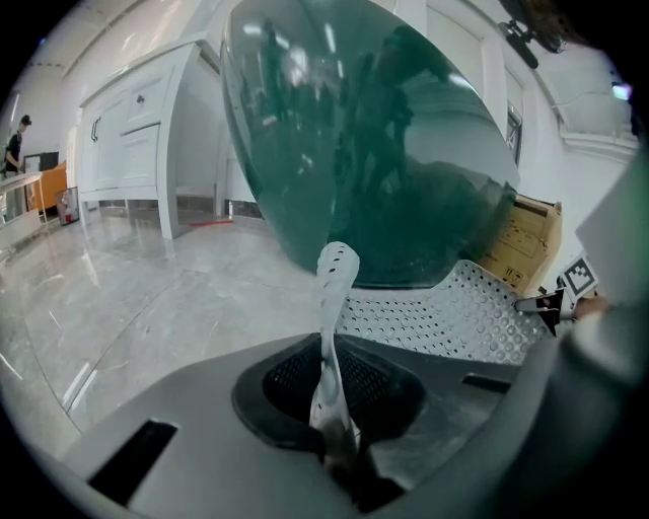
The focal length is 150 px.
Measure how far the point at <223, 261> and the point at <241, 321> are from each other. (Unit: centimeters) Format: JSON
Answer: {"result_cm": 23.4}
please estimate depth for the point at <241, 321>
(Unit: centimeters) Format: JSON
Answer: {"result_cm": 24.3}
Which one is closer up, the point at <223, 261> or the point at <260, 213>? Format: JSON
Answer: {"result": "point at <223, 261>"}
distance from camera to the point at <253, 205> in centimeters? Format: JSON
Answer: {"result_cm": 80.0}
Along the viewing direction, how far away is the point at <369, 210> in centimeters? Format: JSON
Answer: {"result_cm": 28.9}
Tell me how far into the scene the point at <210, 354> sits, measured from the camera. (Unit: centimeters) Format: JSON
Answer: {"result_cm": 17.6}
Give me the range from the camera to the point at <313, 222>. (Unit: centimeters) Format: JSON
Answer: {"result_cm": 32.8}
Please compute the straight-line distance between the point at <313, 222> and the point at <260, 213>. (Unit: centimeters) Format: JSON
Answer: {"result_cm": 62.8}
